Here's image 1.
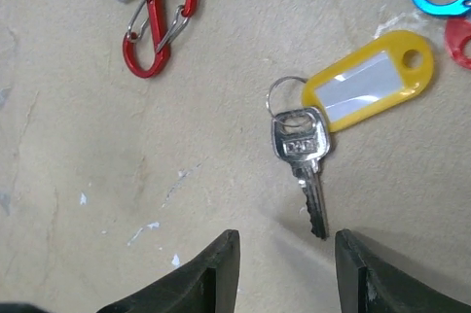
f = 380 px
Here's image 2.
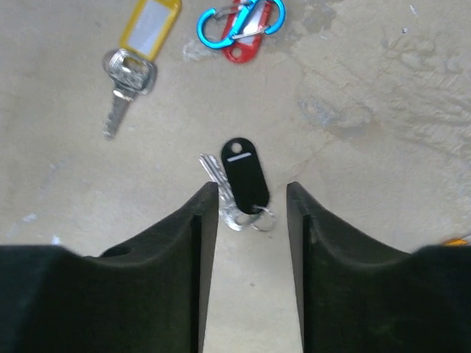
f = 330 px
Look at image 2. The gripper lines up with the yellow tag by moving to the left.
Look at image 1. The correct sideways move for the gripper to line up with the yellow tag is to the right.
